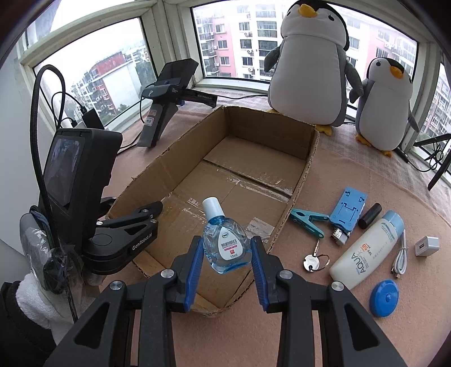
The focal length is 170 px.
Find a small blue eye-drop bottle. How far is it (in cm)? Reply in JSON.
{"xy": [226, 242], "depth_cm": 11.0}
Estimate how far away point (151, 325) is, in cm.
4.5
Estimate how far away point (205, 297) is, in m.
0.163
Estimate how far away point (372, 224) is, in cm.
18.4
